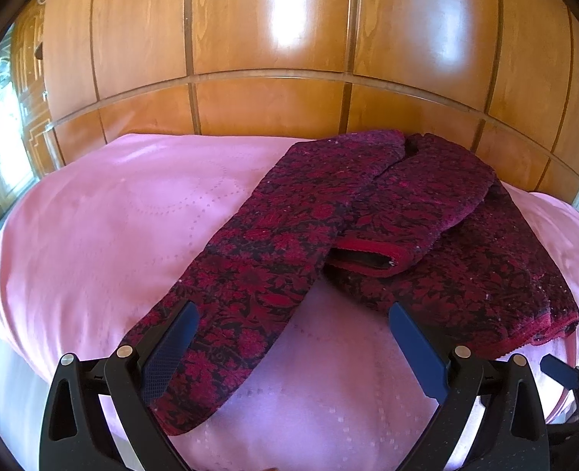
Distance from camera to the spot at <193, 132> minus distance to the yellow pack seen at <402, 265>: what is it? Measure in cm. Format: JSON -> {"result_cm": null}
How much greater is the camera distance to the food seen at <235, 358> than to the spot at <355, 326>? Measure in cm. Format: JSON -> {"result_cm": null}
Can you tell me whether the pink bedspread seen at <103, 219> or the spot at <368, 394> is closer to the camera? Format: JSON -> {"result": "spot at <368, 394>"}
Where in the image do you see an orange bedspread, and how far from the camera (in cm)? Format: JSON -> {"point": null, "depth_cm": null}
